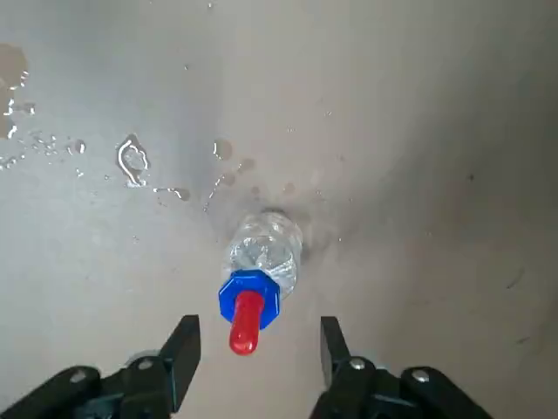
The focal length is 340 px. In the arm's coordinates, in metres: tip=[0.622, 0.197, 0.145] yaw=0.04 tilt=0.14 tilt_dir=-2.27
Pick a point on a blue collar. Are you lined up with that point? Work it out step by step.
Blue collar: pixel (261, 286)
Where the gripper would land: (271, 293)
Gap right in the picture: about -0.005 m
Gap up in the picture: about 0.004 m
Picture right, in the arm's axes = (cos(yaw), sin(yaw)) = (cos(0.04), sin(0.04)) = (0.999, 0.040)
Picture up, in the arm's axes = (-sin(yaw), cos(yaw)) = (-0.040, 0.999)
Move = gap right * picture right + gap up * picture up = -0.005 * (0.999, 0.040) + 0.004 * (-0.040, 0.999) = (-0.005, 0.004) m
New position = tip + move = (0.622, 0.197) + (-0.005, 0.004) = (0.617, 0.201) m
Length of the move = sqrt((-0.005)^2 + 0.004^2) = 0.006 m
Lined up (within 0.02 m)? 0.006 < 0.02, so yes
